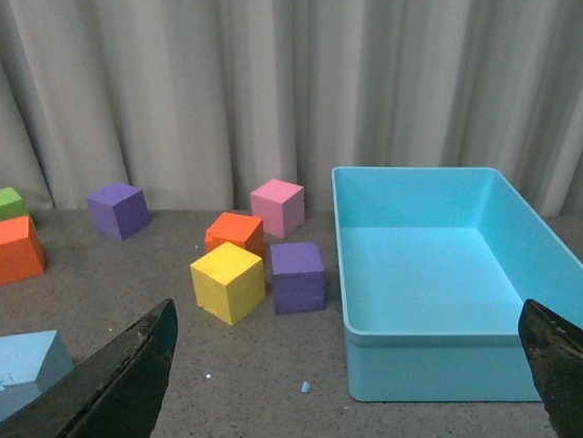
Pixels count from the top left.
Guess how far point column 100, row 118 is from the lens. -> 0.628 meters
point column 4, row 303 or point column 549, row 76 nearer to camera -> Point column 4, row 303
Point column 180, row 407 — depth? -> 0.385 meters
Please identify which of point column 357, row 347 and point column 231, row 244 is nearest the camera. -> Point column 357, row 347
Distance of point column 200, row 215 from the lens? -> 0.691 meters
